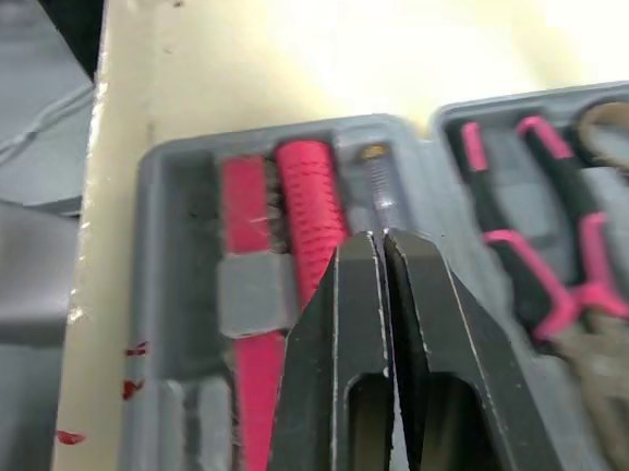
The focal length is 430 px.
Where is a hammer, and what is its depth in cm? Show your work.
Location: (311, 196)
Endpoints: (289, 227), (343, 218)
Span in the image = √((343 − 289)² + (227 − 218)²) = 55 px
True span ≈ 2.1 cm
Depth = focal length × true span / span in the image = 430 × 2.1 / 55 = 16.4 cm
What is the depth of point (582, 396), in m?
0.140
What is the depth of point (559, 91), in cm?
19.9
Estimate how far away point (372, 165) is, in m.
0.186
